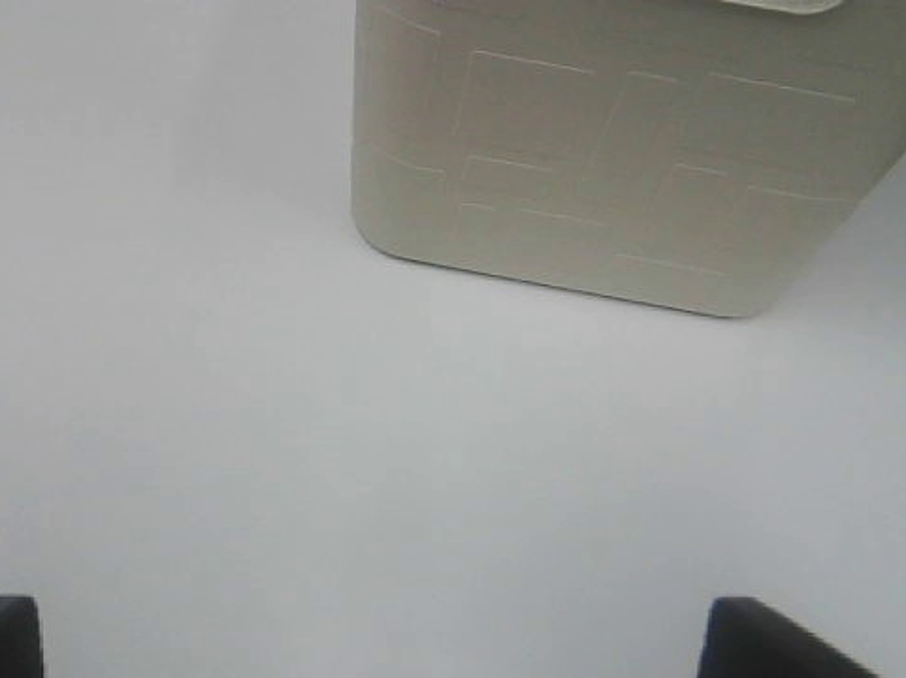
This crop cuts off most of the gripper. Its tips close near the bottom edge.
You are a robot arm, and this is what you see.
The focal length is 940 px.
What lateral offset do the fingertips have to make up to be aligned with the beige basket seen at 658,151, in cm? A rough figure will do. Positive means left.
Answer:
-11
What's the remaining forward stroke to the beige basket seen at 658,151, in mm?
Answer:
265
